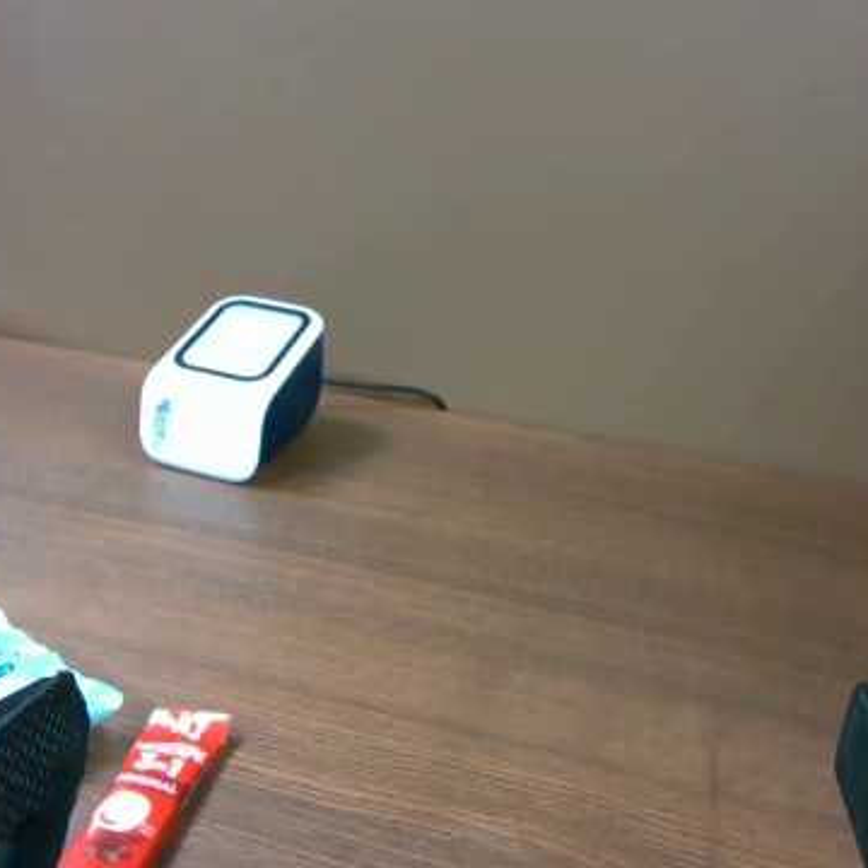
Q1. If both were the same real size, which would look smaller in the photo: the white barcode scanner or the red stick sachet located at 184,739?
A1. The white barcode scanner.

Q2. If the camera's view of one object were obstructed by the other after lining them up, which would be doing the obstructing, the red stick sachet located at 184,739 or the white barcode scanner?
A2. The red stick sachet.

Q3. If I poke the white barcode scanner on its right side, will it slide toward the centre of the photo?
A3. No.

Q4. If you slide a card upward over the picture from the bottom, which of the red stick sachet located at 184,739 or the white barcode scanner disappears sooner?
A4. The red stick sachet.

Q5. If the white barcode scanner had to be moved to sit on the centre marker, should it go left or right?
A5. Right.

